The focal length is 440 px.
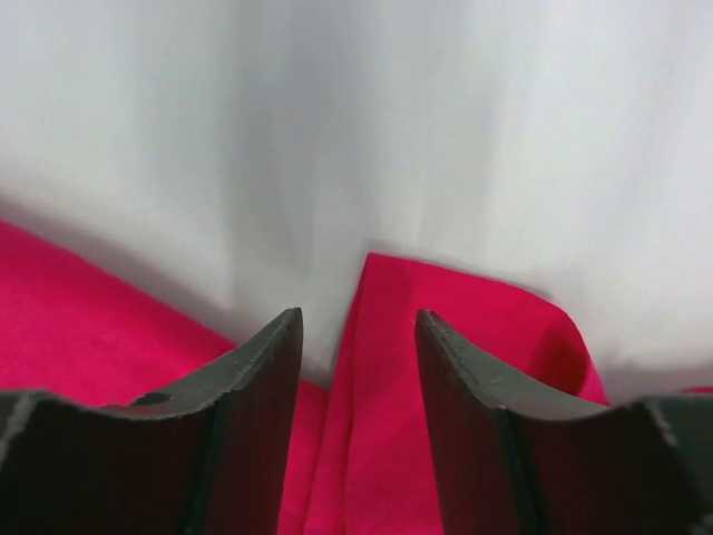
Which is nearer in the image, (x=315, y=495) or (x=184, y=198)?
(x=184, y=198)

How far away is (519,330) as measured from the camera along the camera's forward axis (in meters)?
0.175

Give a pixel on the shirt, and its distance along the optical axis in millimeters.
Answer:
(490,323), 172 millimeters

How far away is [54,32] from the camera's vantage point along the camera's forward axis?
0.432 ft

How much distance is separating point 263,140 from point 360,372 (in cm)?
9.2

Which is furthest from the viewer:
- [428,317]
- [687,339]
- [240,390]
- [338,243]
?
[687,339]

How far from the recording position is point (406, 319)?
0.168 m

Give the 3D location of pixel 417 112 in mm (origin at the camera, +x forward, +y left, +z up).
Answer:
(147, -19, 53)

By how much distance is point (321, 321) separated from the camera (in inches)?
6.64

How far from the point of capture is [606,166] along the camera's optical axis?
15.8 centimetres

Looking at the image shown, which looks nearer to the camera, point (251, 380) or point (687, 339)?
point (251, 380)

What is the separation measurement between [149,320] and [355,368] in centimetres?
7.8

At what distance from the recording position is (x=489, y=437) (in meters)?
0.068

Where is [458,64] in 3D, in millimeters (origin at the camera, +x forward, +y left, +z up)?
(143, -32, 68)

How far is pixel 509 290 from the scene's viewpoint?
16.9 cm

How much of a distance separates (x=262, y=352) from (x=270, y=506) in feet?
0.121

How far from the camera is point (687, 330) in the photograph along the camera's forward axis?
18.3cm

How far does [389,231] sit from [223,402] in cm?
9.9
